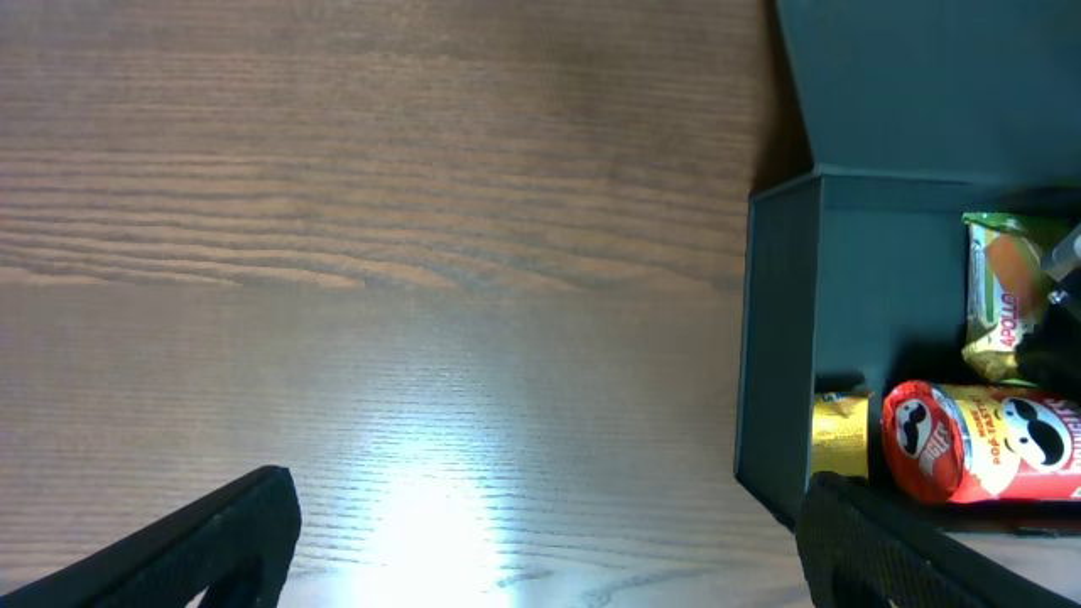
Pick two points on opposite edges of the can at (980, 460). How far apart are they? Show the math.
True size ~ 6.3 cm
Edges: (980, 385), (980, 502)
Size in the image = 502 - 385 = 117 px
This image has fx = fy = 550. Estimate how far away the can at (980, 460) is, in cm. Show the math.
Distance from the camera = focal length * true size / size in the image = 550 * 6.3 / 117 = 29.6 cm
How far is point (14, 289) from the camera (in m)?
0.335
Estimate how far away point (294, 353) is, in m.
0.342
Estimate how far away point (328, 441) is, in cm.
34.4
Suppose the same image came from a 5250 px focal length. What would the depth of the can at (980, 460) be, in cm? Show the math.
Distance from the camera = focal length * true size / size in the image = 5250 * 6.3 / 117 = 282.7 cm
